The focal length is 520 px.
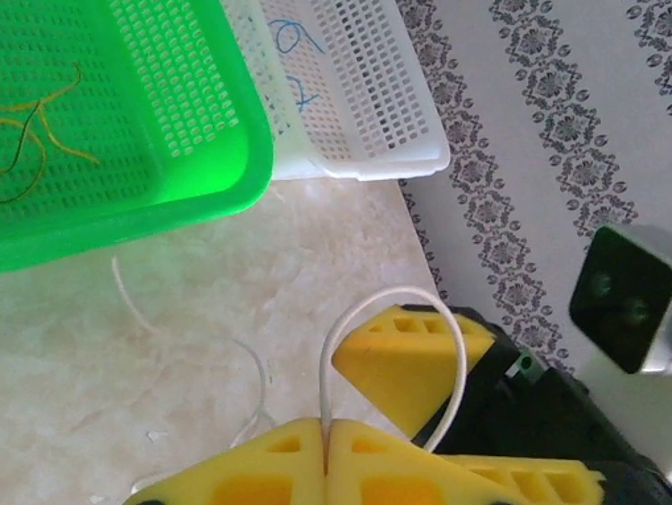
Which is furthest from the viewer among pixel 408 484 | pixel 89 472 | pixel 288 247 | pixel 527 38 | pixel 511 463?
pixel 527 38

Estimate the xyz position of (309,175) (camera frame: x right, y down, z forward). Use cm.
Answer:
(-2.4, -7.0, 47.0)

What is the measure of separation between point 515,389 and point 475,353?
0.090ft

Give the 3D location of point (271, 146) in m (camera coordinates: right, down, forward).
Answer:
(-0.048, -0.078, 0.380)

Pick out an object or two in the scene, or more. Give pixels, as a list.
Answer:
- white cable [404, 290]

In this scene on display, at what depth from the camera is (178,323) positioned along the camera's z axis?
0.389 metres

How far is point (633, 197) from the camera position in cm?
61.2

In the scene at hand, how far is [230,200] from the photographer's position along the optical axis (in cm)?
33.7

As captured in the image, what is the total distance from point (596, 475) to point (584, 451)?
3.0 centimetres

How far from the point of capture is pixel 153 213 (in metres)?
0.289

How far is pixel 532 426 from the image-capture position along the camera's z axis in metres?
0.199

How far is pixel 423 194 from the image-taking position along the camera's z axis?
2.532ft

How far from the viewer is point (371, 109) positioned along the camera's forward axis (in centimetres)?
62.9

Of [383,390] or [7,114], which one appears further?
[7,114]

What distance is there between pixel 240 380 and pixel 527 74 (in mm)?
521

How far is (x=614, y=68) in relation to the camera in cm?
60.6

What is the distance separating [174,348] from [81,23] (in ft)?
0.865

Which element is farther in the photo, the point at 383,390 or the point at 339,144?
the point at 339,144
